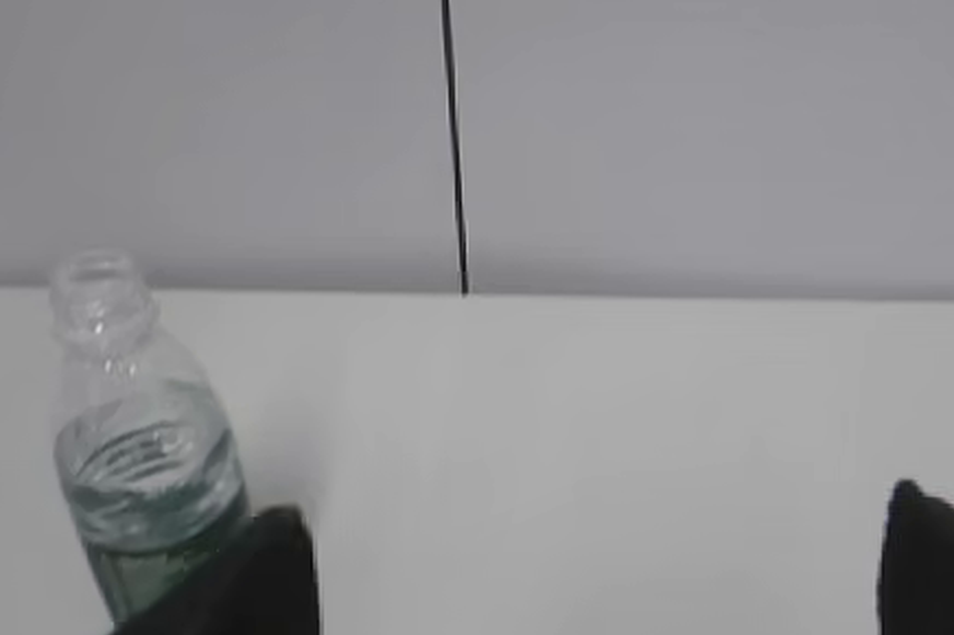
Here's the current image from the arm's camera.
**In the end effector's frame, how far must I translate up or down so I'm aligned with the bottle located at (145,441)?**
down by 11.3 cm

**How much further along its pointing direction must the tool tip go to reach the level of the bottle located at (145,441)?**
22.8 cm

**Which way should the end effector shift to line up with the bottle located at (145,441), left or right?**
left

